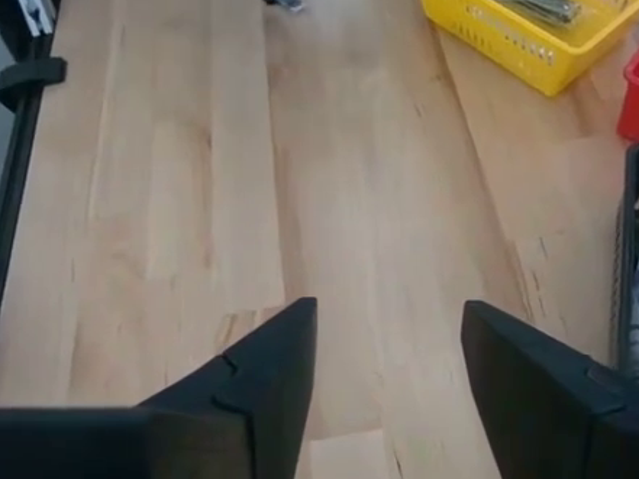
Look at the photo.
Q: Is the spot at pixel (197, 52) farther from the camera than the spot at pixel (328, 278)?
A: Yes
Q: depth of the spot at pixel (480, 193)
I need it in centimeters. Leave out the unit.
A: 29.5
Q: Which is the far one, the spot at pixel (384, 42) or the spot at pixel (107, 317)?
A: spot at pixel (384, 42)
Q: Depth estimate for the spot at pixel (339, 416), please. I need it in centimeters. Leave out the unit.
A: 25.6
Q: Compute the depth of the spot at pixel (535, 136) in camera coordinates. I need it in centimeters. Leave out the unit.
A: 30.4
